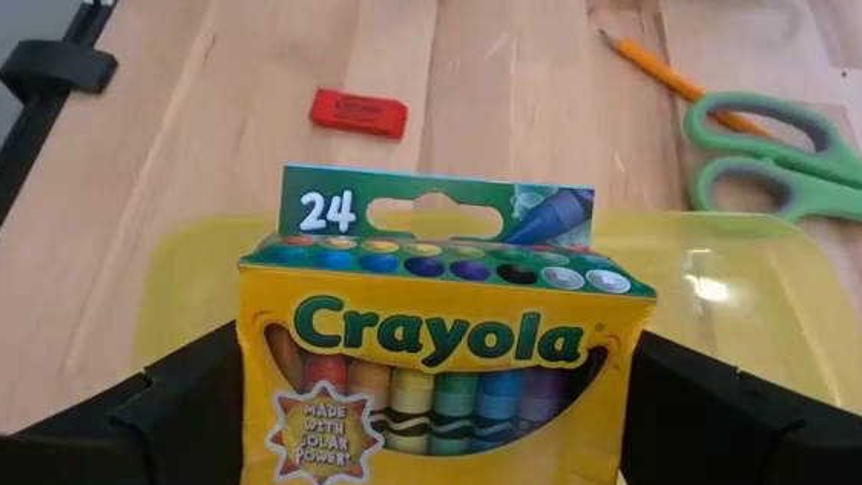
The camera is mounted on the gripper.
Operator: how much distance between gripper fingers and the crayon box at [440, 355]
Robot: About 22 mm.
